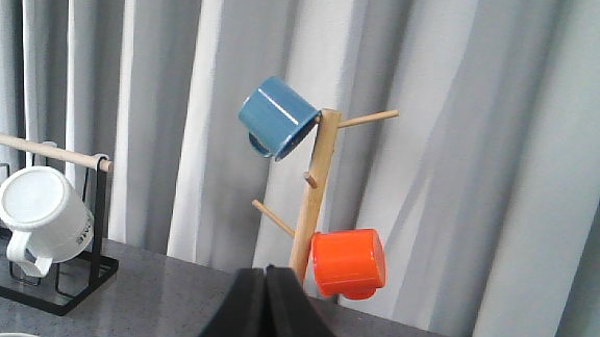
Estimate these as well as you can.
Camera distance of the cup seen at (48, 218)? A rough figure will do. Reply in plain English.
Close to 543 mm.

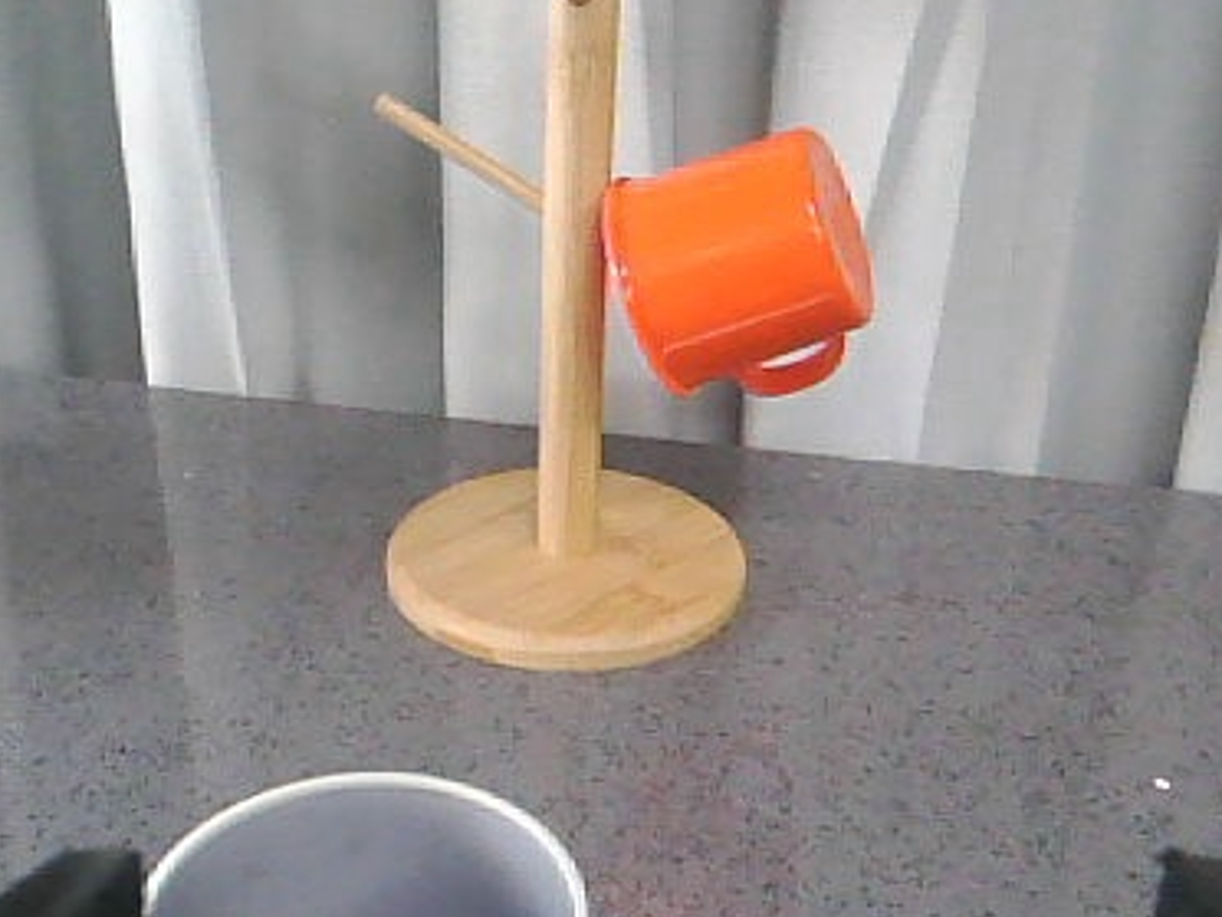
Camera distance of the cup seen at (734, 254)? A rough figure will do. Reply in plain English.
Close to 505 mm.

